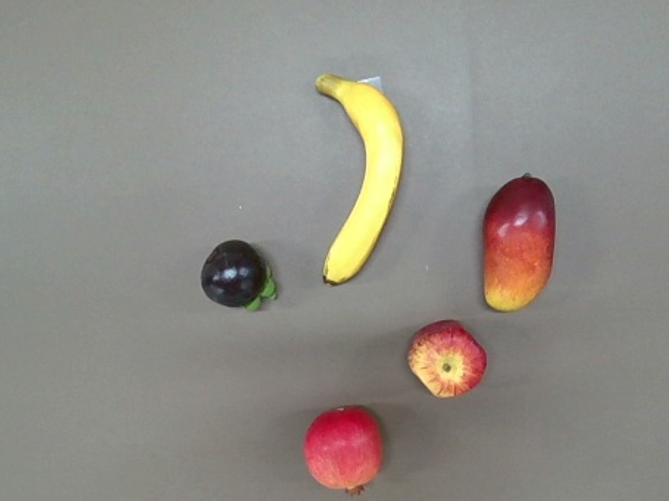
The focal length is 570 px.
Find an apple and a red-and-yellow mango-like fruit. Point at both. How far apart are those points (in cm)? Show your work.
Apple: pixel (444, 354), depth ≈ 50.8 cm
Red-and-yellow mango-like fruit: pixel (521, 210), depth ≈ 48.4 cm
Gap across the image ≈ 13.9 cm
Depth gap = 50.8 - 48.4 = 2.4 cm
Total distance = √(gap across the image² + depth gap²) = √(13.9² + 2.4²) = 14.1 cm
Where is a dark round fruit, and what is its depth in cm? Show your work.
Position in the image: (235, 269)
Edges: (210, 298), (256, 252)
Size in the image = √((256 - 210)² + (298 - 252)²) = 65 px
Real size ≈ 5.9 cm
Depth = focal length × real size / size in the image = 570 × 5.9 / 65 = 51.7 cm
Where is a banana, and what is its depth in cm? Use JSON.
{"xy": [369, 109], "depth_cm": 50.0}
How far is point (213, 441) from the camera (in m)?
0.602
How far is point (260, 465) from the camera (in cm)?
60.3
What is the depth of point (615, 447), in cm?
57.6
